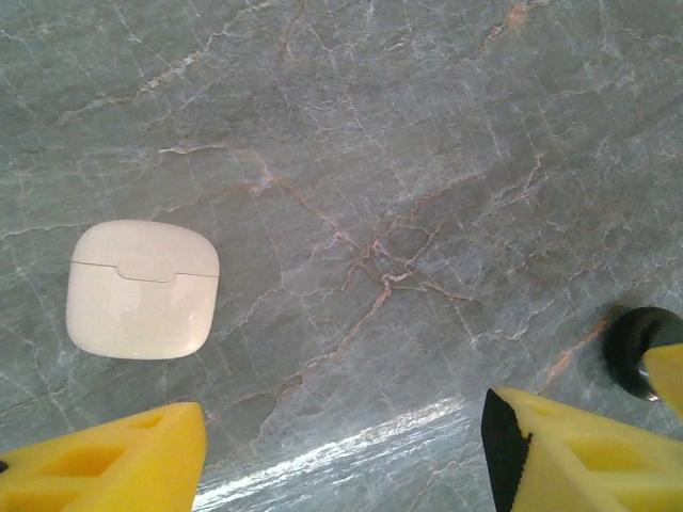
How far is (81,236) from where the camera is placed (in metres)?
0.133

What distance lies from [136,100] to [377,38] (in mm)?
105

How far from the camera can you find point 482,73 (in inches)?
8.01

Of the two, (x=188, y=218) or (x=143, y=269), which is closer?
(x=143, y=269)

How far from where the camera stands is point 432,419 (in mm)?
189

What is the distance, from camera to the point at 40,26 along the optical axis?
142 millimetres

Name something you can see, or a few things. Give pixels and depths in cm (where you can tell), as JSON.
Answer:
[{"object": "black case", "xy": [639, 346]}, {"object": "white charging case", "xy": [143, 289], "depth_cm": 13.1}]

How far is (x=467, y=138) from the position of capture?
199mm

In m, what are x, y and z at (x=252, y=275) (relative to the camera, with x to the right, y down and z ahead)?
(-0.033, 0.007, 0.164)

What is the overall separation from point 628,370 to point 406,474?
0.128 m

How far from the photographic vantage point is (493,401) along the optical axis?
0.279 feet

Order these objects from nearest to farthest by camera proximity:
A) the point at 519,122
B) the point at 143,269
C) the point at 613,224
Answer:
the point at 143,269 < the point at 519,122 < the point at 613,224

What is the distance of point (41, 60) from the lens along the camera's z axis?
0.465 ft

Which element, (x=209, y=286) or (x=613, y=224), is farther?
(x=613, y=224)

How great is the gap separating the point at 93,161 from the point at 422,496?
0.192m

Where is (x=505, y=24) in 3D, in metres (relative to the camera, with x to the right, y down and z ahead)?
(0.085, -0.117, 0.209)

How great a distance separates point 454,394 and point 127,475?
160 millimetres

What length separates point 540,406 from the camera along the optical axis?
7.7 cm
